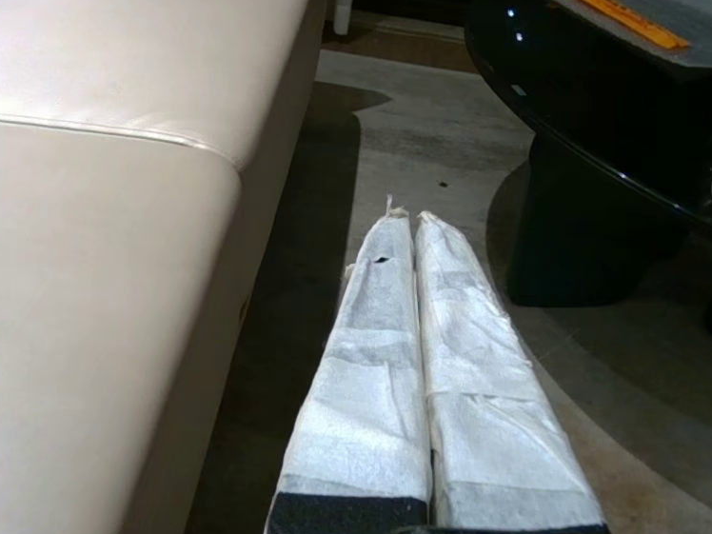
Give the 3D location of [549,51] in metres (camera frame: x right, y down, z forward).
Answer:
(0.263, -0.293, 0.842)

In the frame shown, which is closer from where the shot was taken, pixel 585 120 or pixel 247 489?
pixel 585 120

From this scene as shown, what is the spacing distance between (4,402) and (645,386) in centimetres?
92.2

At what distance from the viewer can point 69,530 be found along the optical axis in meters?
0.307

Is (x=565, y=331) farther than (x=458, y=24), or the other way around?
(x=458, y=24)

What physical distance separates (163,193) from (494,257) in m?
0.781

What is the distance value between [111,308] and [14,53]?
0.401 m

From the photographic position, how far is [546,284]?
1032 mm

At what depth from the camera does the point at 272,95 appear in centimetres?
70.2

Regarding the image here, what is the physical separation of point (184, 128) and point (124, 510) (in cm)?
37.3

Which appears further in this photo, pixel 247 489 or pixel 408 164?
pixel 408 164

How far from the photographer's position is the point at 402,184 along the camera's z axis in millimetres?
1314

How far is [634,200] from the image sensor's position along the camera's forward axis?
0.612 m

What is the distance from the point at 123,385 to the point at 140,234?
139 millimetres

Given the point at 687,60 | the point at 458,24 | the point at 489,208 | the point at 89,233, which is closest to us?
the point at 89,233

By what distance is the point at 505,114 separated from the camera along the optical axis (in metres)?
1.590

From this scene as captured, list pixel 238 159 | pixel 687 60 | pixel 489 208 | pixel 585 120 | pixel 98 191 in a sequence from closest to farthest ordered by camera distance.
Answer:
pixel 98 191
pixel 238 159
pixel 585 120
pixel 687 60
pixel 489 208

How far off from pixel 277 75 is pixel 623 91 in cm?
43.0

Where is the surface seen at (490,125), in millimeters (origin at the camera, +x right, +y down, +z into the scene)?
(333, -352, 1542)

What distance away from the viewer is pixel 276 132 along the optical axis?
2.516 feet

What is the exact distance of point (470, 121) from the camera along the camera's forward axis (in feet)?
5.084

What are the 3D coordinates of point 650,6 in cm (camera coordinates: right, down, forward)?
(48.6, -43.1, 102.0)

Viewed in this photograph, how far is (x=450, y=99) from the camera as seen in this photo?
1.624 metres
